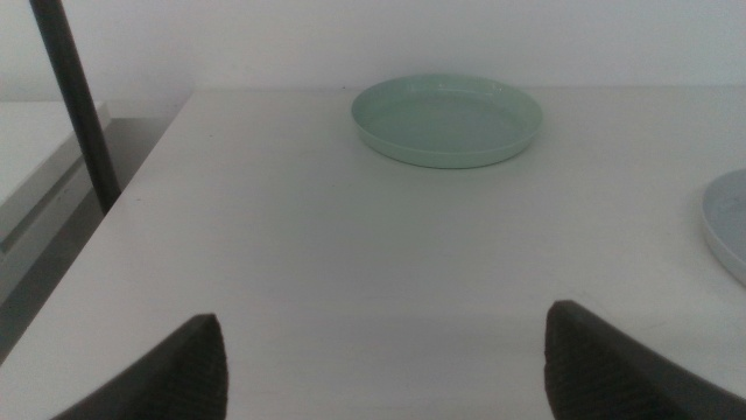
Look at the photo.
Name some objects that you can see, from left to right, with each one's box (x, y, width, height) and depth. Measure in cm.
black pole: [29, 0, 91, 214], 36.2 cm
green plate: [352, 75, 190, 93], 54.7 cm

